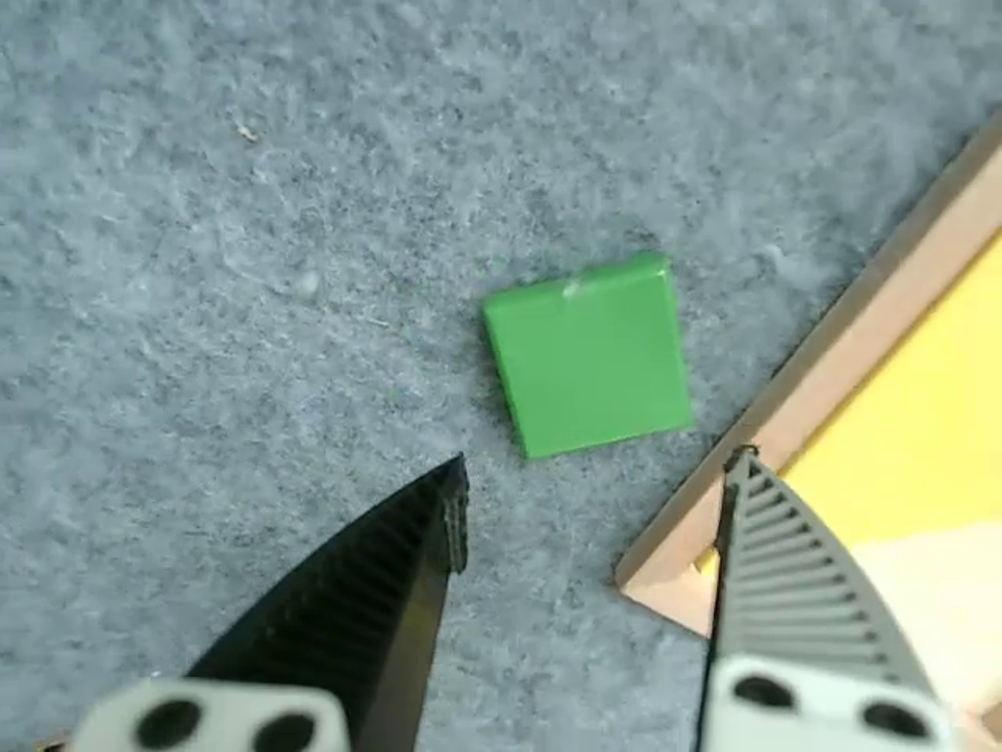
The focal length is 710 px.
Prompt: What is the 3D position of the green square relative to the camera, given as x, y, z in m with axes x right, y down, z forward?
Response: (0.018, -0.003, 0.140)

